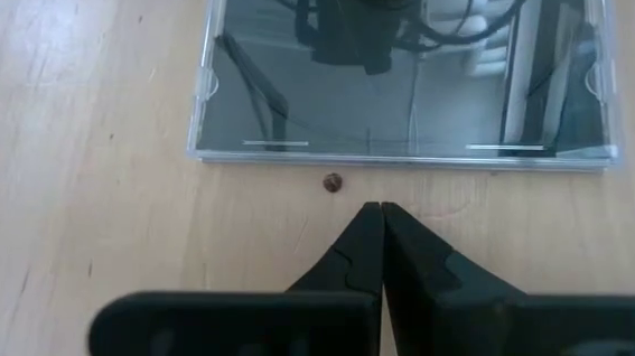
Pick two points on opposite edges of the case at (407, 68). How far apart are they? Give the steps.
True size ≈ 12.9 cm
Edge pixels: (199, 68), (614, 68)
Apparent size = 614 − 199 = 415 px
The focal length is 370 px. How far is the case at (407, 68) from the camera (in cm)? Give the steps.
Depth = focal length × true size ÷ apparent size = 370 × 12.9 ÷ 415 = 11.5 cm
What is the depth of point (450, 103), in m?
0.112
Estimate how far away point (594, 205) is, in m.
0.100
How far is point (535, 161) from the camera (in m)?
0.105
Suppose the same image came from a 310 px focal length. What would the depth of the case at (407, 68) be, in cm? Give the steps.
Depth = focal length × true size ÷ apparent size = 310 × 12.9 ÷ 415 = 9.6 cm
